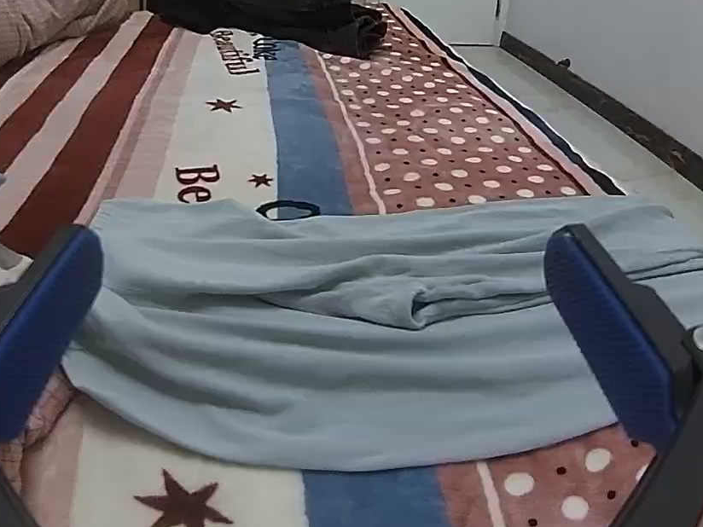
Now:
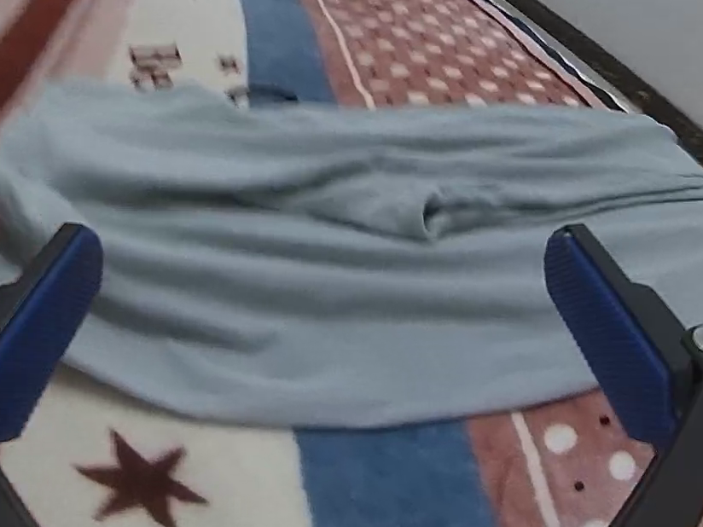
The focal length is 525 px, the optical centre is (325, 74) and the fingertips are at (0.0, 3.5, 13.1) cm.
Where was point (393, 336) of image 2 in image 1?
[384, 403]
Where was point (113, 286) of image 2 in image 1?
[165, 365]
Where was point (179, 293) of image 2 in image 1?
[215, 371]
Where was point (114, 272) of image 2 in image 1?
[164, 354]
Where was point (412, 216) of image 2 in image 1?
[402, 310]
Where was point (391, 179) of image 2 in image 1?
[388, 279]
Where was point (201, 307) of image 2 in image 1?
[232, 381]
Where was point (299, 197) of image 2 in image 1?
[312, 296]
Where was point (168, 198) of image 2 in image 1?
[207, 299]
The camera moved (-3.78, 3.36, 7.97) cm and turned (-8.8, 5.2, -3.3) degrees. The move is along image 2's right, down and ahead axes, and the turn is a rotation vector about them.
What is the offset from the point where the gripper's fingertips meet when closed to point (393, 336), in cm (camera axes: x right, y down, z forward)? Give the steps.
In image 1: (384, 403)
Lens distortion: large, but it has little effect on this depth
Without the rotation = (384, 403) rotated by (8.8, -5.2, 3.3) degrees = (318, 300)
Parallax in x = 318 - 393 = -75 px
Pixels from centre = 318 - 325 = -7 px
Depth = (focal length · move right - pixels from centre · move ahead) / parallax = (525 · (-3.78) - (-7) · 7.97) / (-75) = (-1984.5 - (-55.79)) / (-75) = -1928.71 / (-75) = 25.7 cm
Right of the camera ≈ 3.7 cm
Down from the camera ≈ 14.2 cm
Offset = (right, down, depth) - fingertips = (3.7, 14.2, 25.7) - (0.0, 3.5, 13.1) = (3.7, 10.7, 12.6) cm
Between the fingers? no
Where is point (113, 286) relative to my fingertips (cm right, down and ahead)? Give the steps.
In image 1: (165, 365)
Lens distortion: too large to triangulate
Estimated depth ≈ 23.1 cm
Right of the camera ≈ -10.5 cm
Down from the camera ≈ 10.5 cm
Offset = (right, down, depth) - fingertips = (-10.5, 10.5, 23.1) - (0.0, 3.5, 13.1) = (-10.5, 7.0, 10.0) cm
Between the fingers? no
